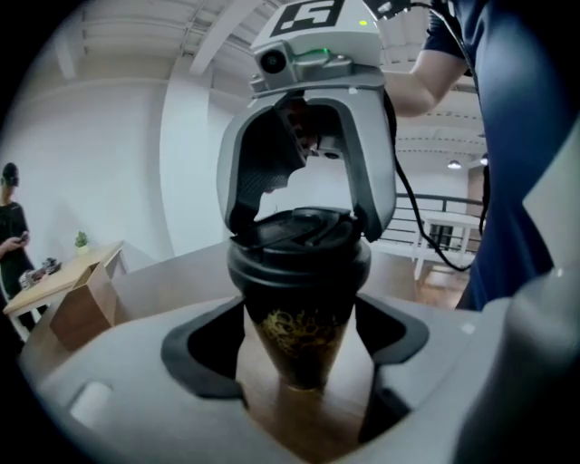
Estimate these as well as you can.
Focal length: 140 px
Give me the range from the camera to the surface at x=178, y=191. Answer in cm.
113.8 centimetres
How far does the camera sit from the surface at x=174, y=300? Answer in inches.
9.6 inches
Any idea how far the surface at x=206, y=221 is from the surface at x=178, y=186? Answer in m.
0.498 metres
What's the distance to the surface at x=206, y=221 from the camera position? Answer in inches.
56.2 inches
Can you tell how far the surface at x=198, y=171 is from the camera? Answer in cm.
124.6 centimetres
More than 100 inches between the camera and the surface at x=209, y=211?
No
